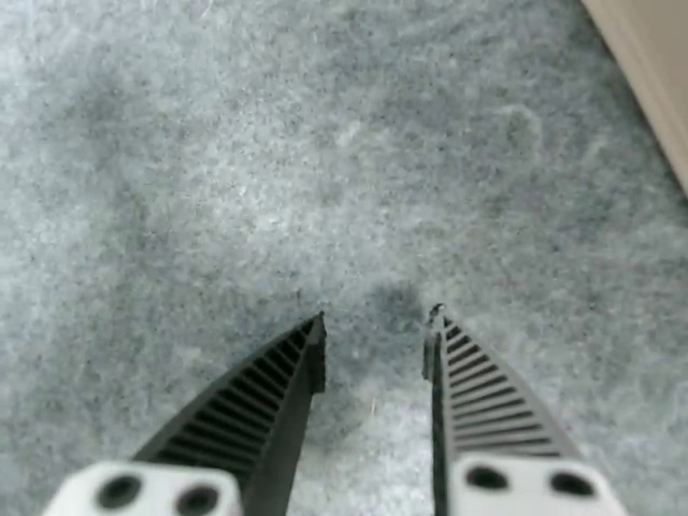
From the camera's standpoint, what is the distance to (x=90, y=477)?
0.232ft

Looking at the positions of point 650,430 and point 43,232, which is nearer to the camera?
point 650,430

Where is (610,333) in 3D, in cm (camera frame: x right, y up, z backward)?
(6.6, -1.9, -12.1)

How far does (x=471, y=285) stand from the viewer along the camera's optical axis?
0.420ft

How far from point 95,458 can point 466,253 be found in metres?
0.124

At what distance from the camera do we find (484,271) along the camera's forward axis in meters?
0.128

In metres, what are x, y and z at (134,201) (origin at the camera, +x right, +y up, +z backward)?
(-0.064, 0.017, -0.149)

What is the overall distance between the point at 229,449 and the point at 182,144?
0.098 metres

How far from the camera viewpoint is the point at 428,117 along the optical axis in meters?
0.133

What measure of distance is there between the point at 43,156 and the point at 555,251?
15.8cm

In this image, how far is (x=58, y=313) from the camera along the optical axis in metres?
0.153

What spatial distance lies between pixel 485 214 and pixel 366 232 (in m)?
0.032

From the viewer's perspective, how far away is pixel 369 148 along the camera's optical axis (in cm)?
13.6

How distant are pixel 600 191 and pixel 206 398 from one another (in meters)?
0.105

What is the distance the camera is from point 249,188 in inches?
5.56

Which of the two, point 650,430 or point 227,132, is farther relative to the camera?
point 227,132

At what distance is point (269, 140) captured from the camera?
14.2 cm

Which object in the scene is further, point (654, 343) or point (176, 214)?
point (176, 214)

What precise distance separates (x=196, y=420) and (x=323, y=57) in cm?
10.4

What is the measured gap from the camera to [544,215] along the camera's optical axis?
125 millimetres

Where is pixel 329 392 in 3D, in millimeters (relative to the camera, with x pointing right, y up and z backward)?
(-4, -37, -132)
